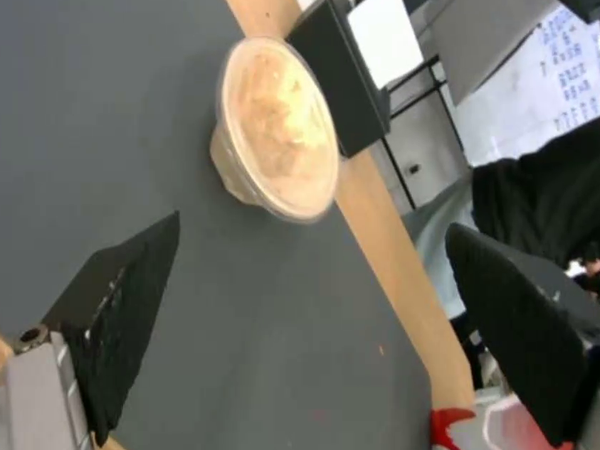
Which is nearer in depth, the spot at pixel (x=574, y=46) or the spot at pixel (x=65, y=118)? the spot at pixel (x=65, y=118)
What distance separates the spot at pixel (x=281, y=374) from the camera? 13.5 inches
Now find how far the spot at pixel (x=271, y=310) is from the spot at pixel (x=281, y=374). 1.9 inches
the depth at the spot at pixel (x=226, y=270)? 12.5 inches
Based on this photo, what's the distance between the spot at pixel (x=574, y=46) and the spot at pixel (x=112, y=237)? 117.1 inches
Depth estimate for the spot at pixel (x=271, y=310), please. 14.0 inches
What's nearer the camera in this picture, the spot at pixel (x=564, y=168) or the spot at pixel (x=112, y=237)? the spot at pixel (x=112, y=237)
